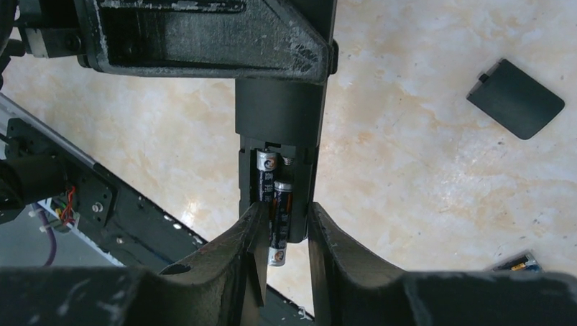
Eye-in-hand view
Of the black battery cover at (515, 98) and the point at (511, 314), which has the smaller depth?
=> The point at (511, 314) is closer to the camera.
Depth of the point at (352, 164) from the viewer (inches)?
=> 11.7 in.
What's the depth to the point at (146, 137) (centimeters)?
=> Around 37.8 cm.
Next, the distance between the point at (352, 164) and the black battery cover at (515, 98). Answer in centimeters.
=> It's about 14.0 cm.
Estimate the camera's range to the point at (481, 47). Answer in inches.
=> About 9.4 in.
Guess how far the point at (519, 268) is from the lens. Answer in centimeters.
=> The depth is 25.7 cm.
